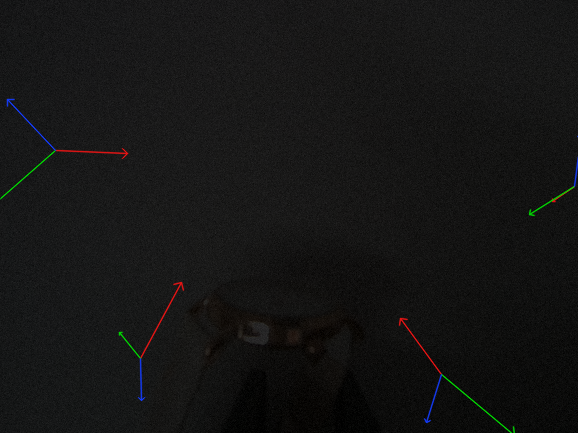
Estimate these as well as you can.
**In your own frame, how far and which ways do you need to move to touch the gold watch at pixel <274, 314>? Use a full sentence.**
Relative to the gripper's fingertips, the gold watch at pixel <274, 314> is positioned 0.7 cm left, 2.3 cm up and 0.2 cm forward.

